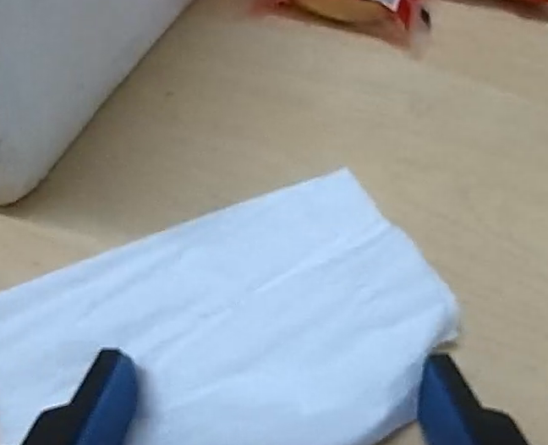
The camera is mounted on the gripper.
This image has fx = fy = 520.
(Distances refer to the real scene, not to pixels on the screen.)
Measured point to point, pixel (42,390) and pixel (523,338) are 126 mm apart.
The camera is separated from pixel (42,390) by 115 mm.
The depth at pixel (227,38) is 202 mm.
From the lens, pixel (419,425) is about 110 mm away.
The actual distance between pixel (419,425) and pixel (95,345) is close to 81 mm.
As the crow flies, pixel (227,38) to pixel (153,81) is 38 mm.
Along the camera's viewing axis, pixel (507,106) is 182 mm out.
